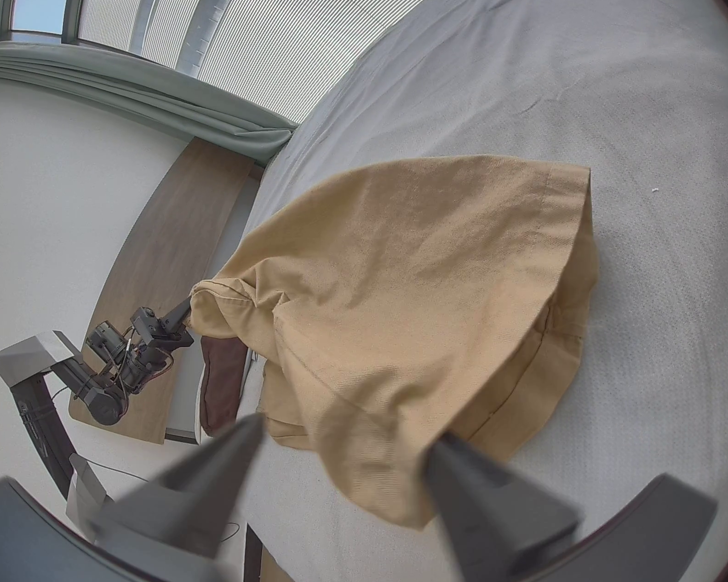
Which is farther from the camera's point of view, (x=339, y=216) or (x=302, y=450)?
(x=302, y=450)

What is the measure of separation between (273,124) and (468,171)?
4.270ft

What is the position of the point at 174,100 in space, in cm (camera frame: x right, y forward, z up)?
(-89.7, 74.3, 95.6)

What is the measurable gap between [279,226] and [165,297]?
0.887m

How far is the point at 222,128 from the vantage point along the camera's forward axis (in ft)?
3.058

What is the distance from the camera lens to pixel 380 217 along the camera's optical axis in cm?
17.1

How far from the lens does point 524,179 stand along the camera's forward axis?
10.8 centimetres

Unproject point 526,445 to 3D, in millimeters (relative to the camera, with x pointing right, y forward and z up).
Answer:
(88, 100, -80)

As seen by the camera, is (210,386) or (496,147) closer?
(496,147)

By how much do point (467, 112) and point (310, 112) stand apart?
3.898 ft

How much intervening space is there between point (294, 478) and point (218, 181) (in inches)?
52.21

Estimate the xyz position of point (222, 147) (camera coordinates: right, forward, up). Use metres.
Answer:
(-0.795, 1.094, 0.836)

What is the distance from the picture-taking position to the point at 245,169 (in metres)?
1.162

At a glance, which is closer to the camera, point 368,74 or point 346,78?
point 368,74

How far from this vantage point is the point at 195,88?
2.432ft

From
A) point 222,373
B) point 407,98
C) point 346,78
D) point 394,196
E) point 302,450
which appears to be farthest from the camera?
point 346,78

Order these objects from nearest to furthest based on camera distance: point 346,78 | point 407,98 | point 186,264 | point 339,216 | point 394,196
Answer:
point 394,196 → point 339,216 → point 407,98 → point 346,78 → point 186,264

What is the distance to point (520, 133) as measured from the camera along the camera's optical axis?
0.154 m

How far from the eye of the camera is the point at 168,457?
1.914 ft

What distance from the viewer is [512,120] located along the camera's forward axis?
16.1cm

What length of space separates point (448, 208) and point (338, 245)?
3.67 inches

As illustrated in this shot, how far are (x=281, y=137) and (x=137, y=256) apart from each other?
896mm

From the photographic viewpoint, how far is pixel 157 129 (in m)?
0.879
